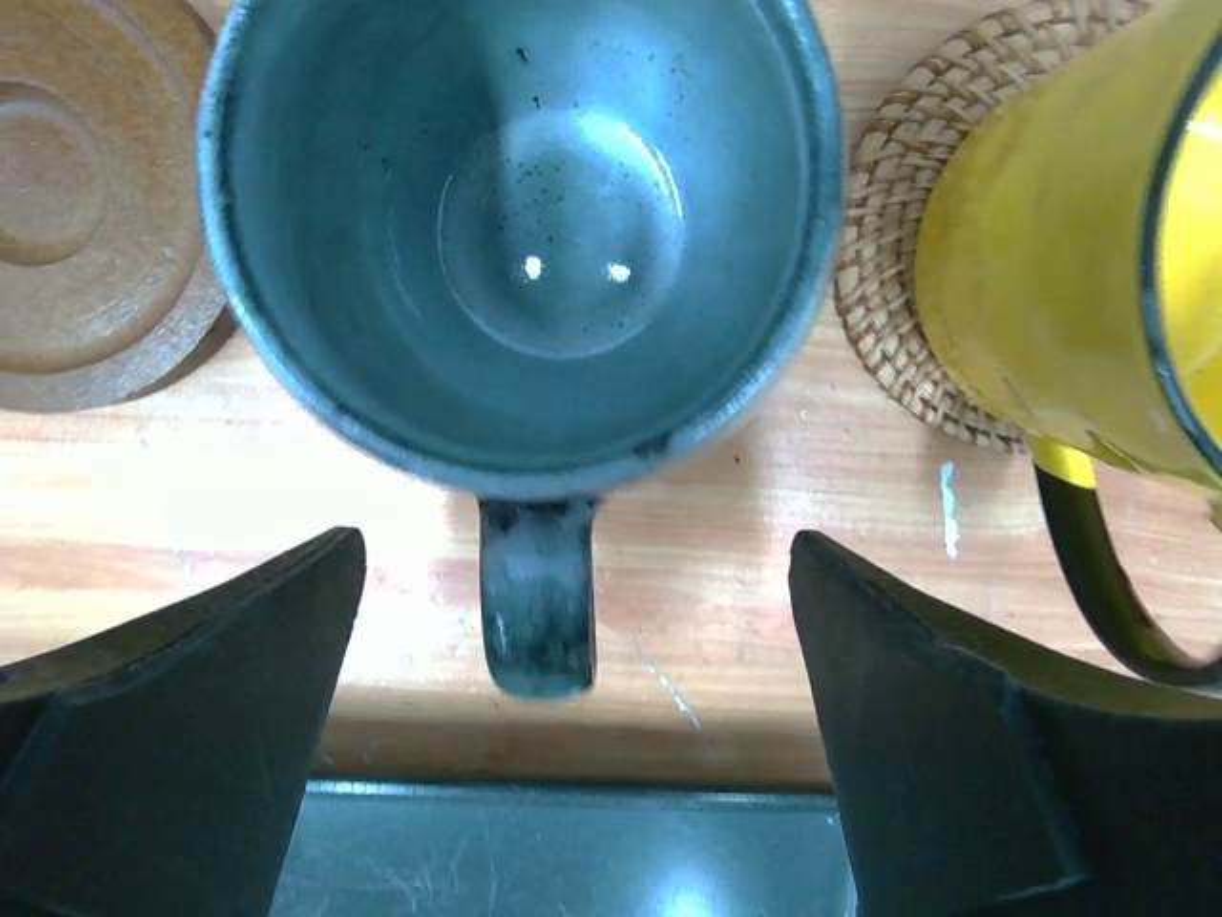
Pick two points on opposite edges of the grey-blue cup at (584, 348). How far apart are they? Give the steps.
Real span: about 6.8 cm
Opposite edges: (258, 348), (799, 348)
Apparent span = 799 - 258 = 541 px
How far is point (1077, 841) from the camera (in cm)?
6.3
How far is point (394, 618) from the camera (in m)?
0.201
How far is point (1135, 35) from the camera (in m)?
0.112
